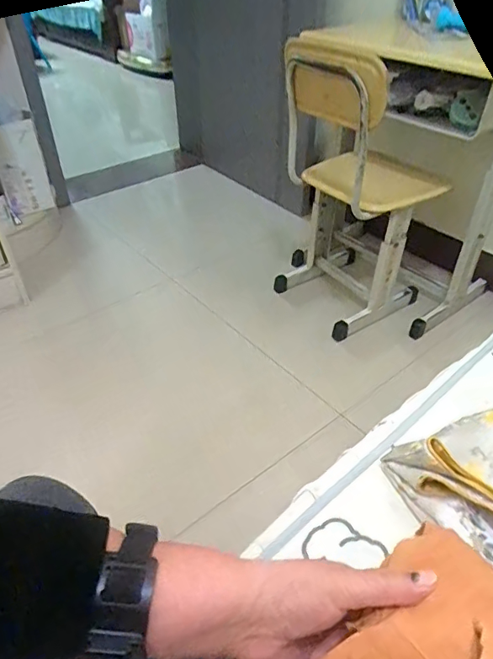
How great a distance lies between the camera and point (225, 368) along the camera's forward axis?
5.740 ft

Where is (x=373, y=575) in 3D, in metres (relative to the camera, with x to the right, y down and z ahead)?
(0.077, 0.148, 0.289)

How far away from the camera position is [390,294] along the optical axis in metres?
1.501

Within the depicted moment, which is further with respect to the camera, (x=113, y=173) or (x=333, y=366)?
(x=113, y=173)

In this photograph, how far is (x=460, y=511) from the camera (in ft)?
1.583

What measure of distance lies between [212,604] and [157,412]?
58.47 inches

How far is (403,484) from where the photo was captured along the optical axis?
52.2 centimetres

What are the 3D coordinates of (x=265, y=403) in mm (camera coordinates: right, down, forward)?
(50, 194, 1258)

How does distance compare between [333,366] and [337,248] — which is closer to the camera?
[333,366]

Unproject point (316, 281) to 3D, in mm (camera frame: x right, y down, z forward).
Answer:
(235, -162, 1597)

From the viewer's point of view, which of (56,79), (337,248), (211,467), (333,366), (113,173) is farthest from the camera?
(56,79)

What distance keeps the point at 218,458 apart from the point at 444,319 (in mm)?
795

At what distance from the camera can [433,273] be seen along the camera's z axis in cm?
145.9

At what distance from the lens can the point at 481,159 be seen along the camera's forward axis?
3.891ft

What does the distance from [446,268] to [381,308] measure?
0.226 m

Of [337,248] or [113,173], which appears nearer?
[337,248]

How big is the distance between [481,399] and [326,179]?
90.9 cm

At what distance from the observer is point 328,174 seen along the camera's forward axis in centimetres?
136.6

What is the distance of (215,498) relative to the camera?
46.77 inches

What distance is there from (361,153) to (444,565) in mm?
942

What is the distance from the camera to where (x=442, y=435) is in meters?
0.548

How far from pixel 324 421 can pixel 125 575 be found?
3.096 feet

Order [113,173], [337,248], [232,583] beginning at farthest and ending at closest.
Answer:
[113,173] > [337,248] > [232,583]
